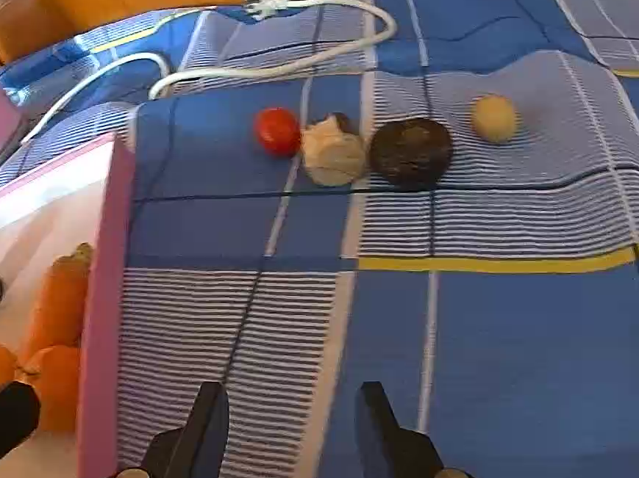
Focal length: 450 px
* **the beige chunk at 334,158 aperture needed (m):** 0.032
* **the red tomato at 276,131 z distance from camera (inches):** 9.6
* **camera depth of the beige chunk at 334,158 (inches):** 8.6
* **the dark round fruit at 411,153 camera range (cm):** 20.2
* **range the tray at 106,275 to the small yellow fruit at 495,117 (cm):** 21.1
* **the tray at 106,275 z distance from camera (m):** 0.209
